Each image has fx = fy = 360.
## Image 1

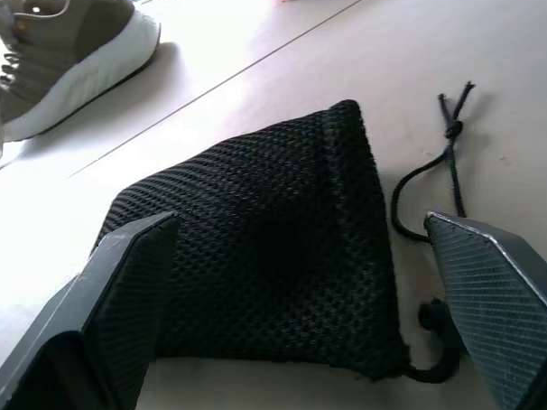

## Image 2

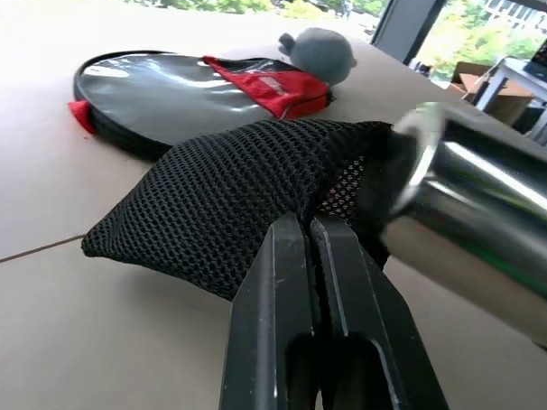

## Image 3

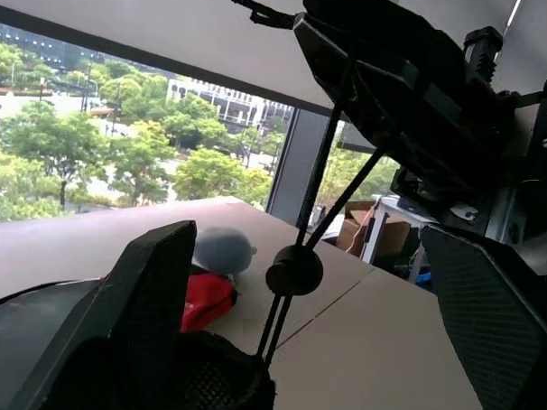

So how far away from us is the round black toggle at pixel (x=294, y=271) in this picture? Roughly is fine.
About 5 in.
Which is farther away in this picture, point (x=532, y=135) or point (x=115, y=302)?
Point (x=532, y=135).
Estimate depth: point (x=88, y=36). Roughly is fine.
About 22 in.
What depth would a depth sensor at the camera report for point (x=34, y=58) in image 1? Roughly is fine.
About 14 in.
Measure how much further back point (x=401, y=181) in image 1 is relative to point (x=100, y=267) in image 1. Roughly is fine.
About 3 in.
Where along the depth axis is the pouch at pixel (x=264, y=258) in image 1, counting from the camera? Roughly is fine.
About 5 in.
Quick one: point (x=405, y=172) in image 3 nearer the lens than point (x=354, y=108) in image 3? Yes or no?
No.
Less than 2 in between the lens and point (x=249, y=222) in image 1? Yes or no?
No.
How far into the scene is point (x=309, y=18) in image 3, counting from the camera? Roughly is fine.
About 4 in.
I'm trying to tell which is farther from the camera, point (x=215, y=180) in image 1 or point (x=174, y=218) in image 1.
Point (x=215, y=180) in image 1.
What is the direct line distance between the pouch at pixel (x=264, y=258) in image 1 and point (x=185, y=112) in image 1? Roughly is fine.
About 8 in.
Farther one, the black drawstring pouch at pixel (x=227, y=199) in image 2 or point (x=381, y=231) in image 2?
The black drawstring pouch at pixel (x=227, y=199) in image 2.
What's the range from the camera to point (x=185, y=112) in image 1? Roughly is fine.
About 11 in.
